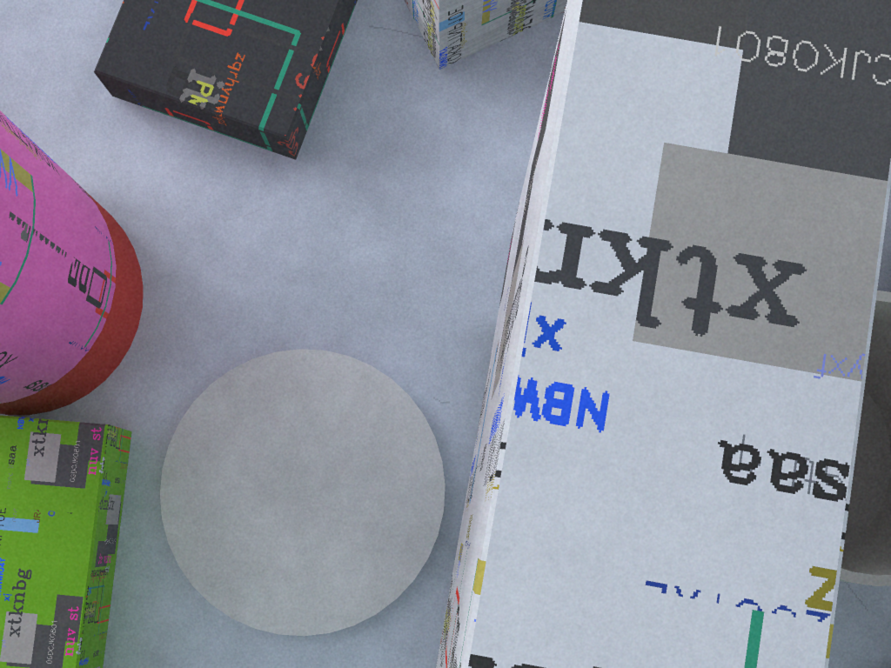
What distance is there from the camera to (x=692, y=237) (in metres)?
0.196

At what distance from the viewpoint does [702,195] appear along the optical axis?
0.197 m

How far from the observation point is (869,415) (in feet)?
1.505

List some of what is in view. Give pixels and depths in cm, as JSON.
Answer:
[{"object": "coaster", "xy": [302, 492], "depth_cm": 45.4}]

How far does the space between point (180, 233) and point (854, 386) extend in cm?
32.7

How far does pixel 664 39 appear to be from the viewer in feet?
0.658

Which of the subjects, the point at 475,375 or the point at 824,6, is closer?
the point at 824,6

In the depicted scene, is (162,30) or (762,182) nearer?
(762,182)

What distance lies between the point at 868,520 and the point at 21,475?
11.69 inches

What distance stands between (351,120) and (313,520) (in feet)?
0.495

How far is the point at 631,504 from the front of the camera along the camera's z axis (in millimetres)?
190

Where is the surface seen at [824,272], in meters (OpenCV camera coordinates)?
(0.059, -0.009, 0.195)

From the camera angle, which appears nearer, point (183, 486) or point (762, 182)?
point (762, 182)

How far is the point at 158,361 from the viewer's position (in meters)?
0.465

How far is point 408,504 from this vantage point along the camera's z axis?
0.454 metres

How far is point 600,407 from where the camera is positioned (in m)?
0.192

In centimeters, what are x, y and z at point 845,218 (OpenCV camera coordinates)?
(6.2, -1.8, 19.6)

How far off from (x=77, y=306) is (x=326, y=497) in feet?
0.377
